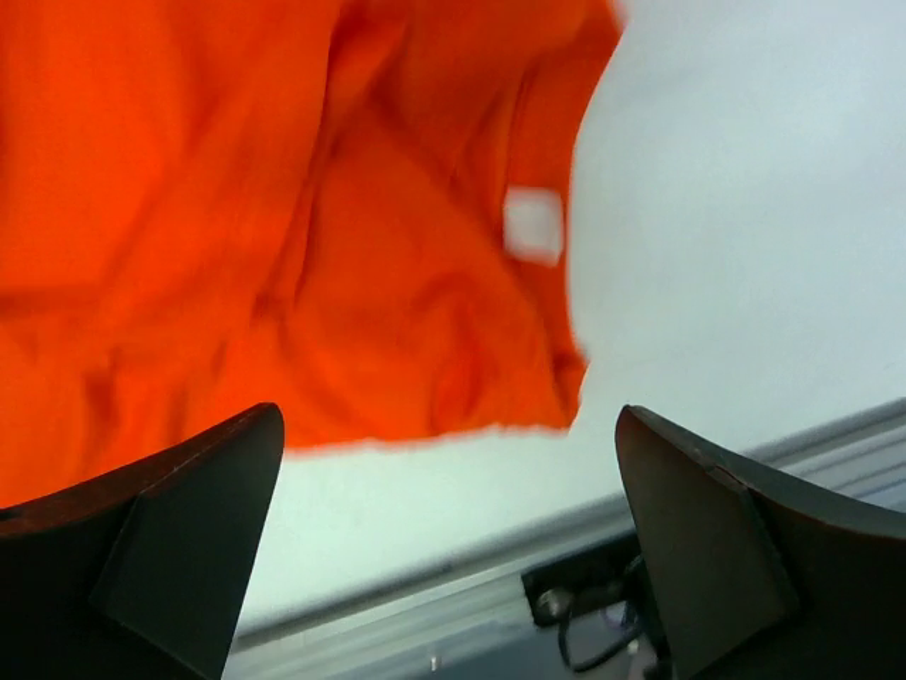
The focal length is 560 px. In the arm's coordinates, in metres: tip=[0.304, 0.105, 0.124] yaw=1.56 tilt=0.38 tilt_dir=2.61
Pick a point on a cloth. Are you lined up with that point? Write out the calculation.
Cloth: at (252, 191)
Going straight down, the gripper lands at: (390, 246)
Gap right in the image ≈ -0.054 m
Gap up in the image ≈ 0.027 m
Image right, in the arm's axes = (cos(yaw), sin(yaw)) = (cos(1.56), sin(1.56)) = (0.011, 1.000)
Image up, in the arm's axes = (-sin(yaw), cos(yaw)) = (-1.000, 0.011)
Move = gap right × image right + gap up × image up = -0.054 × (0.011, 1.000) + 0.027 × (-1.000, 0.011) = (-0.028, -0.054) m
Target = tip + move = (0.304, 0.105) + (-0.028, -0.054) = (0.276, 0.051) m
Length of the move = √((-0.028)² + (-0.054)²) = 0.061 m
Lined up (within 0.02 m)? 0.061 ≥ 0.02, so no
